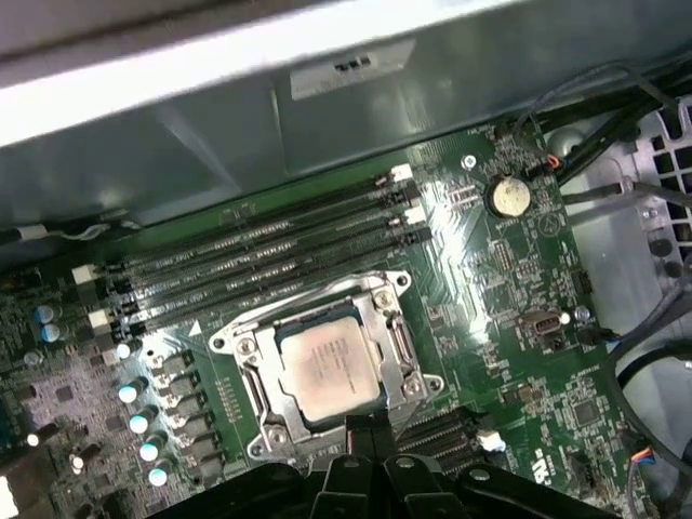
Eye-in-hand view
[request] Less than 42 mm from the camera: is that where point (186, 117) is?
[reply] no
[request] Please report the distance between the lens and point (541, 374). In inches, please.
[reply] 8.9 in
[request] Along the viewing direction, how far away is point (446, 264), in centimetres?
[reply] 21.9 cm
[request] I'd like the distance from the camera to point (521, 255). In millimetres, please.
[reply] 223 mm
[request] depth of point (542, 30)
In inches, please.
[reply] 4.8 in
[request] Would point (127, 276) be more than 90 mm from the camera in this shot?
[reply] yes
